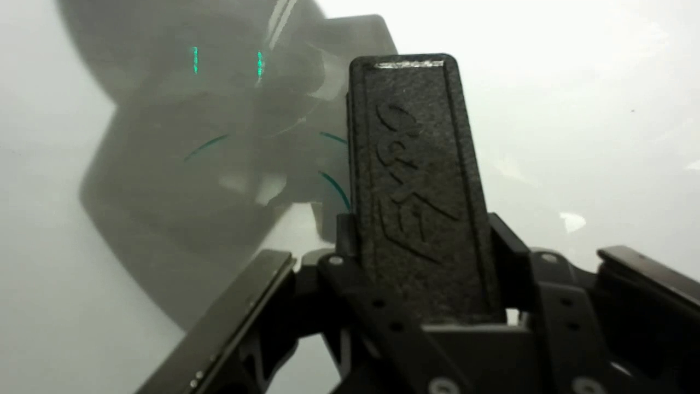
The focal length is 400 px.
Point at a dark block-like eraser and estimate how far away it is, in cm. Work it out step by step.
Pixel: (419, 206)
Endpoints: (352, 203), (479, 181)
Apparent size = √((479 - 352)² + (203 - 181)²) = 129 px
Actual size ≈ 4.7 cm
Depth = focal length × actual size / apparent size = 400 × 4.7 / 129 = 14.6 cm
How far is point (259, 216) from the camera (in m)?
0.227
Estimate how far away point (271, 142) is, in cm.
23.9
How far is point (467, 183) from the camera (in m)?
0.147
